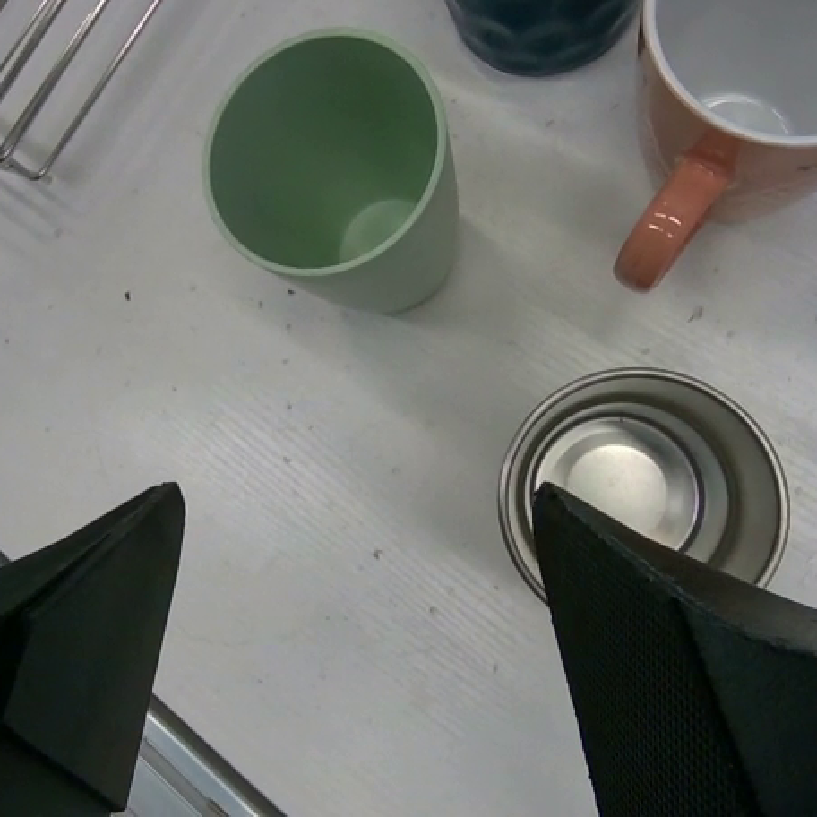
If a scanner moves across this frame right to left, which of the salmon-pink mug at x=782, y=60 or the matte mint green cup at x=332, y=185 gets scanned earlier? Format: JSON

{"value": "the salmon-pink mug"}

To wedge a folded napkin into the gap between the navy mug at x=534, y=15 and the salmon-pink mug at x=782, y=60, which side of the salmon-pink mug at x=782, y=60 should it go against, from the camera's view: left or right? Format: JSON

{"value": "left"}

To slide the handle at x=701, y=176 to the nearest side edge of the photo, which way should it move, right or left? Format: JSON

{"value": "right"}

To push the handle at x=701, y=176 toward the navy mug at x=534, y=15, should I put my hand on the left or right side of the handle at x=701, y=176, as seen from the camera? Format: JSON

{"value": "right"}

